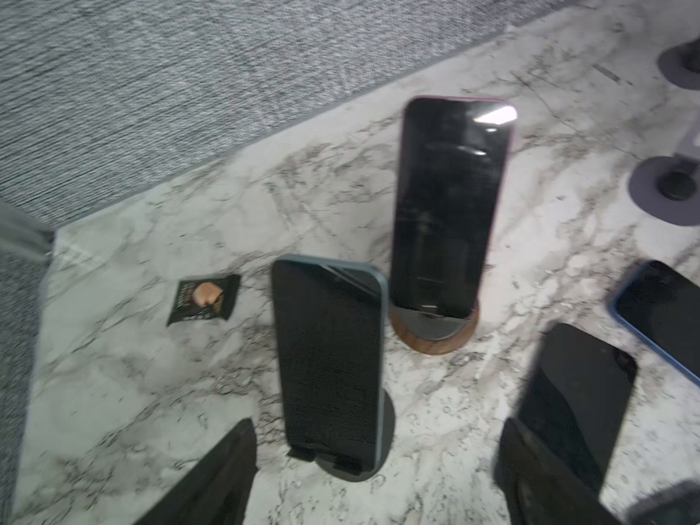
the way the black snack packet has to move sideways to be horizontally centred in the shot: right.
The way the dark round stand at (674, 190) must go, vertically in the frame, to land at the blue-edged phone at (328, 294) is down.
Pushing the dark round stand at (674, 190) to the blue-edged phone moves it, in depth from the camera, closer
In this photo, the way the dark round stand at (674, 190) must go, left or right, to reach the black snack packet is left.
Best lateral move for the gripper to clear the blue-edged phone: right.
